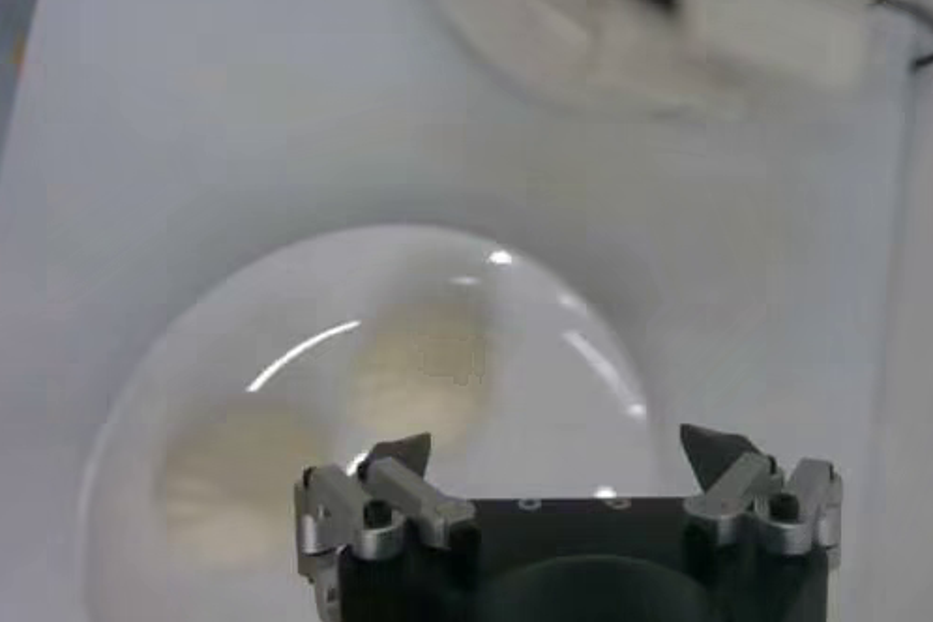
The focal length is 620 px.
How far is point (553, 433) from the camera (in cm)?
38.8
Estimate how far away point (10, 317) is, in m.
0.301
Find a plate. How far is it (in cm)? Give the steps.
Pixel: (253, 375)
Edges: (83, 527), (597, 318)
Size in the image = √((597 − 83)² + (527 − 318)²) = 555 px
Real size ≈ 28.7 cm
Distance from the camera = focal length × real size / size in the image = 620 × 28.7 / 555 = 32.1 cm
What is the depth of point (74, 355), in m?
0.310
